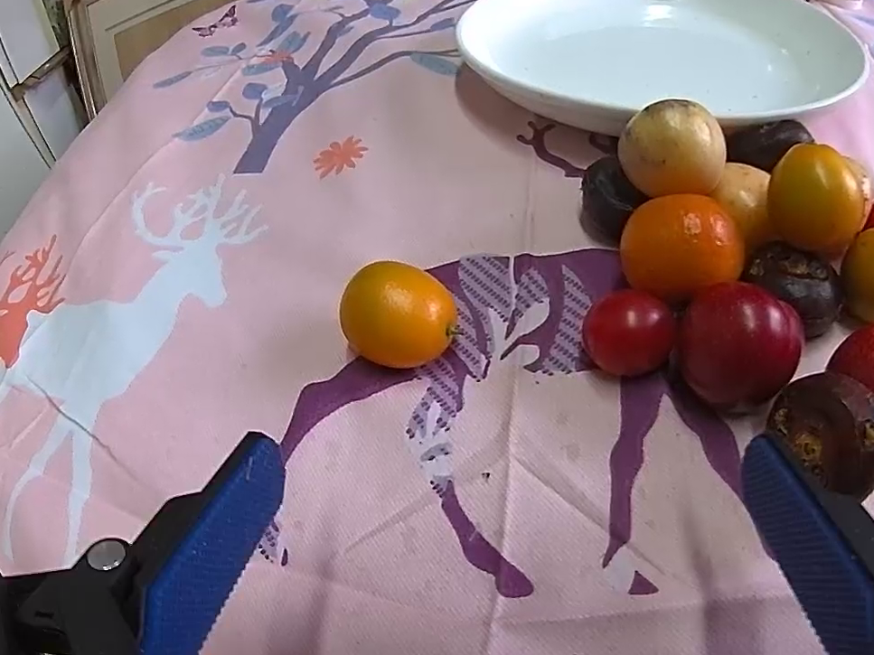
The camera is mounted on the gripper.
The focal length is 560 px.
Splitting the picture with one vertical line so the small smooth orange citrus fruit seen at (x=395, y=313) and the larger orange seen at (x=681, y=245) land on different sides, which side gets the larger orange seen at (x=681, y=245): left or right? Right
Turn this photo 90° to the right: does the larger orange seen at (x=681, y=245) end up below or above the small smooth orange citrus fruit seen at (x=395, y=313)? Below
